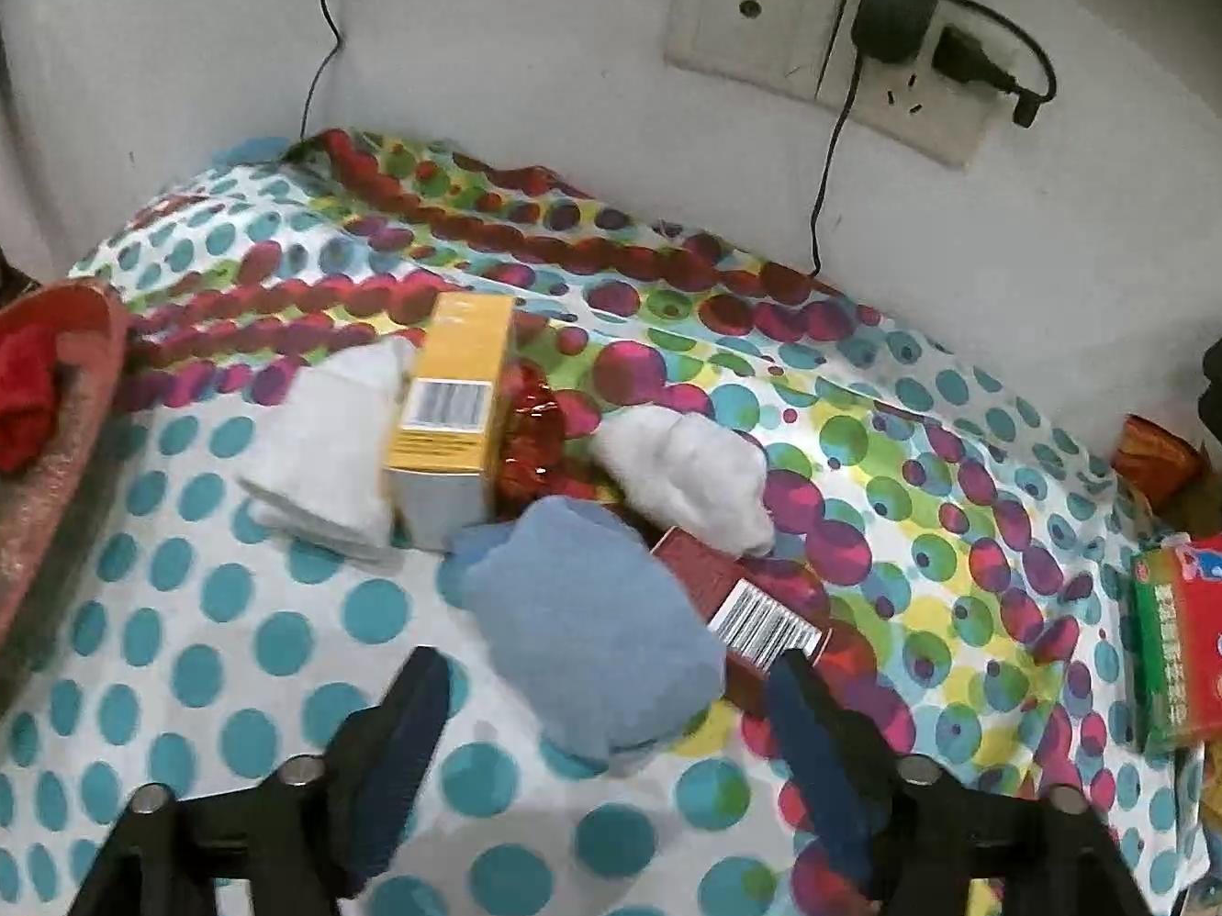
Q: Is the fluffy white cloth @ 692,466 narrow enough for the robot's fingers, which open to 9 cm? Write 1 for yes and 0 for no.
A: 1
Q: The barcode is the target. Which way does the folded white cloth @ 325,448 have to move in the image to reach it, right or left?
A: right
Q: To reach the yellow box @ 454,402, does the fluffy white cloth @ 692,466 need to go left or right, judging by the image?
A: left
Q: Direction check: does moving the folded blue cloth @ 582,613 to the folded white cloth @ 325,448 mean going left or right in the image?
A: left
